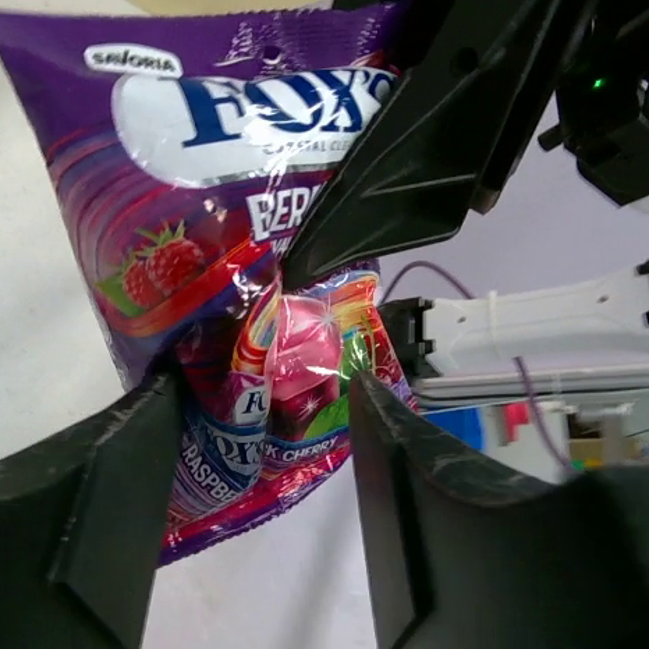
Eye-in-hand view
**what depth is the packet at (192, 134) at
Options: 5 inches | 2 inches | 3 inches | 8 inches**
5 inches

